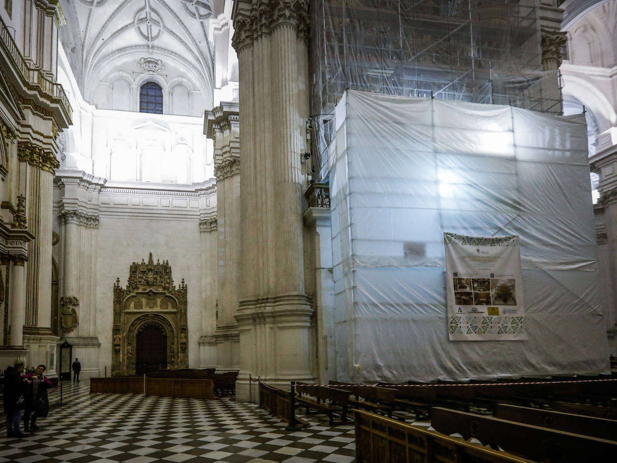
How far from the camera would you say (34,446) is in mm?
8284

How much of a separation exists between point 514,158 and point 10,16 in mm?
16163

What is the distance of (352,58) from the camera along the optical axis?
15.0 meters

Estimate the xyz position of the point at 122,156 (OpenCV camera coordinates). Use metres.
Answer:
(-10.31, -4.16, 30.98)

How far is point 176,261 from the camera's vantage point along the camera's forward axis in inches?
1185

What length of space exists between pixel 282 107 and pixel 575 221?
25.1 ft

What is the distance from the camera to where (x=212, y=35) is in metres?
27.7

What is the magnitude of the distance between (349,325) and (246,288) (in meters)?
3.43

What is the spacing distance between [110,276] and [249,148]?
17319mm

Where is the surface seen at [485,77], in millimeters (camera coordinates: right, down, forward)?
(4995, -4360, 15821)

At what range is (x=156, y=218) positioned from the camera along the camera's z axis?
99.3ft

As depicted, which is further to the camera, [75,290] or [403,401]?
[75,290]

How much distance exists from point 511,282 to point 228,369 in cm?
1152

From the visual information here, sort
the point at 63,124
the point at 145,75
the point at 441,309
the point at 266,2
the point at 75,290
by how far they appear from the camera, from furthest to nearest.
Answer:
the point at 145,75, the point at 75,290, the point at 63,124, the point at 266,2, the point at 441,309

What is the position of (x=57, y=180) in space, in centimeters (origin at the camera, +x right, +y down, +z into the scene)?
(-1251, -253, 2788)

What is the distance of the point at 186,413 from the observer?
11.6 metres

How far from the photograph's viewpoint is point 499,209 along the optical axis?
12975 mm

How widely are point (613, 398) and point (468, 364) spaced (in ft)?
9.38

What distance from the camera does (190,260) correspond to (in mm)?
30323

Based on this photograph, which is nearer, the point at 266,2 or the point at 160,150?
the point at 266,2

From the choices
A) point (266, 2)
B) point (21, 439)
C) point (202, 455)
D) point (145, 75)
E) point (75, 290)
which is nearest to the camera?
point (202, 455)

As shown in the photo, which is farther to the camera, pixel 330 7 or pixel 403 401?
pixel 330 7

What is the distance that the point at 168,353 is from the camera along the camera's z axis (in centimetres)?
2901
